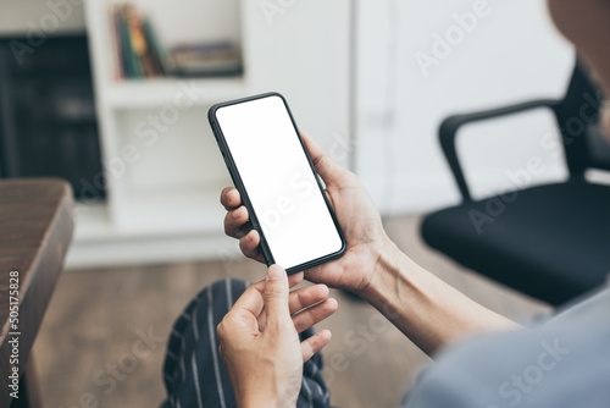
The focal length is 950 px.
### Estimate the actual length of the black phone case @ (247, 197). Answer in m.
0.143m

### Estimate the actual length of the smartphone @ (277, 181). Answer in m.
0.144m

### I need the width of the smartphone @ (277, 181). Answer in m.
0.062m

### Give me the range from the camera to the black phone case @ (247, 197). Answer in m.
0.728m

